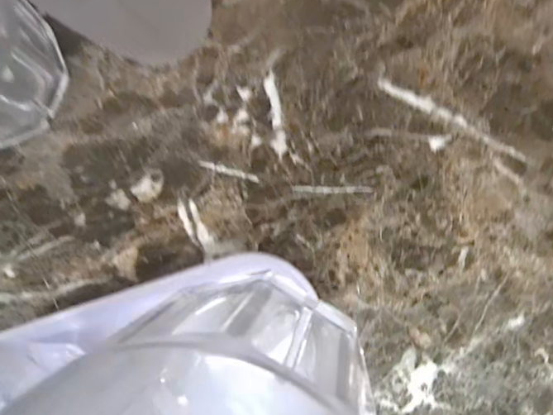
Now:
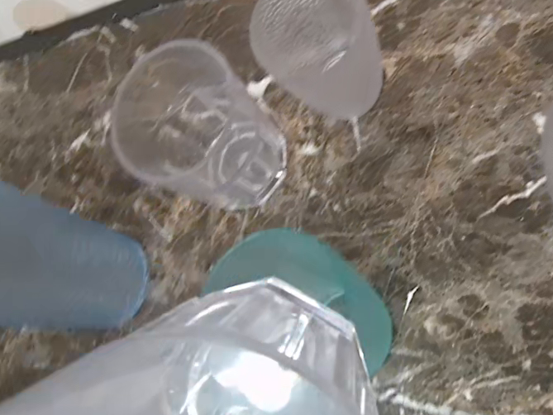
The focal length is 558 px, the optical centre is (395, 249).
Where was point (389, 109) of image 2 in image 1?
out of view
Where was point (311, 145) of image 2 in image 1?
out of view
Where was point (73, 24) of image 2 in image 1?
out of view
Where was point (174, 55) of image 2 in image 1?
out of view
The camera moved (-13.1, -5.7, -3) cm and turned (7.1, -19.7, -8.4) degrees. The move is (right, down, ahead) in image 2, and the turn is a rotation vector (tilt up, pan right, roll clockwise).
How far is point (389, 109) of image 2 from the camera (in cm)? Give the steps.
Match in image 1: out of view, so can't triangulate
Depth by eye ≈ 39.3 cm
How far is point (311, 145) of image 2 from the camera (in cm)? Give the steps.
Match in image 1: out of view, so can't triangulate
Depth by eye ≈ 40.4 cm
